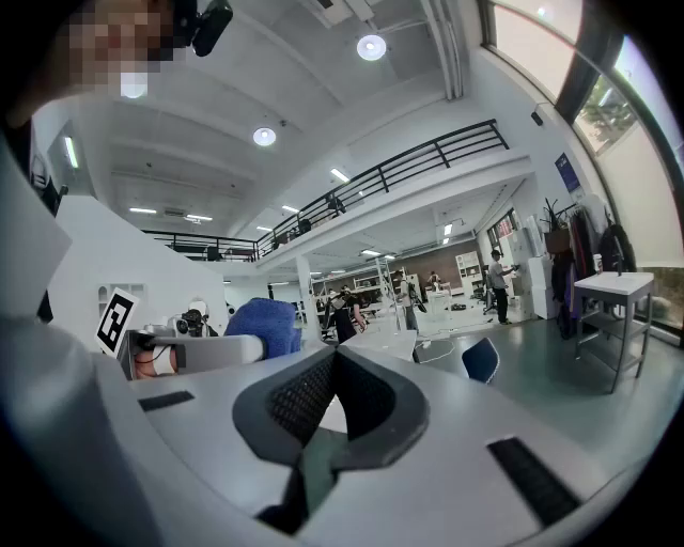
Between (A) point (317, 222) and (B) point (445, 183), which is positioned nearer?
(B) point (445, 183)

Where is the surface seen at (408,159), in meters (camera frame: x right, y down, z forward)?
(1.412, -2.242, 2.777)

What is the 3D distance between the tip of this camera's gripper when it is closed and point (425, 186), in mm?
3147

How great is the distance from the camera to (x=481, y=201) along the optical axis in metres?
3.167

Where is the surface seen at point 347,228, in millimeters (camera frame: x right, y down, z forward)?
(173, -893, 3437)

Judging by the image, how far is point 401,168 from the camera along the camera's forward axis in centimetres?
293.7

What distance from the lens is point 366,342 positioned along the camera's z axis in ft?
4.430

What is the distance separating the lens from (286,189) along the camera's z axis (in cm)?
509.3

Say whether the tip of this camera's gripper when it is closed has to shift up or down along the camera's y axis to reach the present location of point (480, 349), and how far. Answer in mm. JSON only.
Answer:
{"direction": "down", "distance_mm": 397}

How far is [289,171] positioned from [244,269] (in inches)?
146.92

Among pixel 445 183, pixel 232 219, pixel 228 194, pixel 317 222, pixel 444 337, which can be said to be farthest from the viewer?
pixel 232 219

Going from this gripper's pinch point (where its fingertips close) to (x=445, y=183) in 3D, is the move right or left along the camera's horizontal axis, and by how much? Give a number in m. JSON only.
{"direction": "right", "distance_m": 1.832}

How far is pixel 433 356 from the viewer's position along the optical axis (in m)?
1.957

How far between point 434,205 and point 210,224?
9.542 meters

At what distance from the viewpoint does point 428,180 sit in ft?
7.852

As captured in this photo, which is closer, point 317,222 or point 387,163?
point 387,163

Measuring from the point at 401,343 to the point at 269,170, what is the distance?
6.109 m

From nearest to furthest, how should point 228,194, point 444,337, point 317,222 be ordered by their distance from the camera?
1. point 444,337
2. point 317,222
3. point 228,194

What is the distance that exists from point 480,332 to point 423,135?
4162mm

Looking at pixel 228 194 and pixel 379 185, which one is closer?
pixel 379 185

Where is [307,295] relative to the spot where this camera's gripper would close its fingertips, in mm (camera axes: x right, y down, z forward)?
(-867, 656, 4105)

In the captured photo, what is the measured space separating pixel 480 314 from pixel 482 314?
0.069 metres

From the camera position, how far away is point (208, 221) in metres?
6.596

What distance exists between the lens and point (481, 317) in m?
3.274

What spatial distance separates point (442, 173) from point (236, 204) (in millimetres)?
7476

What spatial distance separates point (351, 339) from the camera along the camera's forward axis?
1.524m

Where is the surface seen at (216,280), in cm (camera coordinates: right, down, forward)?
(-289.1, 27.1, 322.2)
